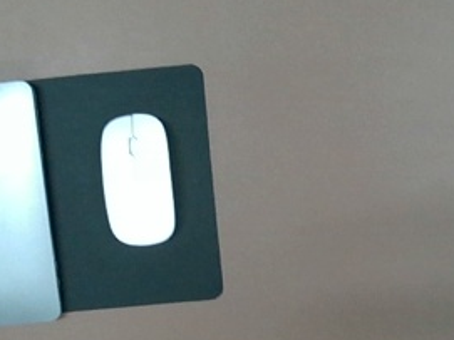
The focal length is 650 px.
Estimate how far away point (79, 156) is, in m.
0.571
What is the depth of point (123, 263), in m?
0.583
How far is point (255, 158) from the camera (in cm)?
57.4
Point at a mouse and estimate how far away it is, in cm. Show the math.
Pixel: (138, 178)
Opposite edges: (131, 115), (143, 245)
Size in the image = √((143 − 131)² + (245 − 115)²) = 131 px
True size ≈ 11.3 cm
Distance from the camera = focal length × true size / size in the image = 650 × 11.3 / 131 = 56.1 cm
